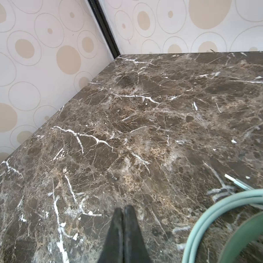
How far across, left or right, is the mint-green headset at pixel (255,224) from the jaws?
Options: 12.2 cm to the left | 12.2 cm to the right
12.2 cm to the right
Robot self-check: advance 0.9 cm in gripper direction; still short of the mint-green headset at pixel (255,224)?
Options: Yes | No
Yes
